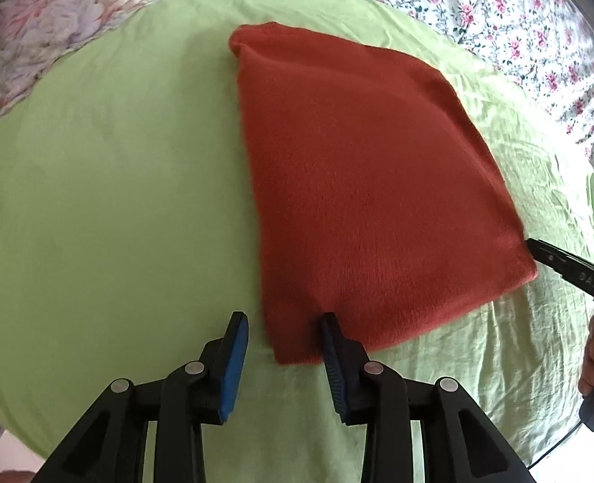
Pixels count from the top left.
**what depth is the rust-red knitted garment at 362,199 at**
Roughly 5.5 inches

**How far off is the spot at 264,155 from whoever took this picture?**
Roughly 5.6 inches

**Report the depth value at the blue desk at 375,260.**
No blue desk in this image

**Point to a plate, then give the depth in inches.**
No plate visible

